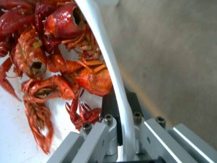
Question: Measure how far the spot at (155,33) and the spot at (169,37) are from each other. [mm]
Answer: 111mm

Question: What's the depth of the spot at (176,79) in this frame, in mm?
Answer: 800mm

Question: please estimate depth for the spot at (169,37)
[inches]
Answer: 32.0in

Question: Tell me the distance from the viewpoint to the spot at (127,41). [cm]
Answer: 101.2cm

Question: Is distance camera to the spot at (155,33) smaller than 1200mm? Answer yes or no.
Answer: Yes

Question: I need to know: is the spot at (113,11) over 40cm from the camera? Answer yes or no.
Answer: Yes

